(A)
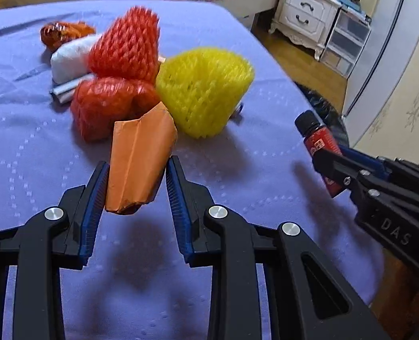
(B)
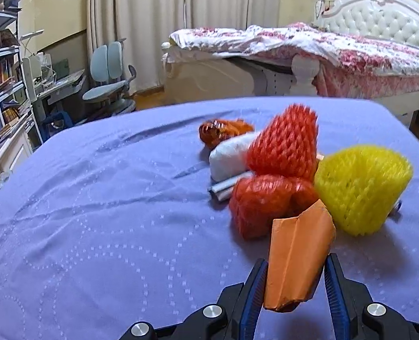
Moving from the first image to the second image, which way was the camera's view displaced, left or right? Left
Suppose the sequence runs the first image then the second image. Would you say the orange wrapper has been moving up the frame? No
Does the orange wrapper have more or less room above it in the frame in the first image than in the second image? Less
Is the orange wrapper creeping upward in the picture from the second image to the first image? Yes
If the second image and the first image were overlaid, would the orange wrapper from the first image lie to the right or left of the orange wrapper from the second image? Left
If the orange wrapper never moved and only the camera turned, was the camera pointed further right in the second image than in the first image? No
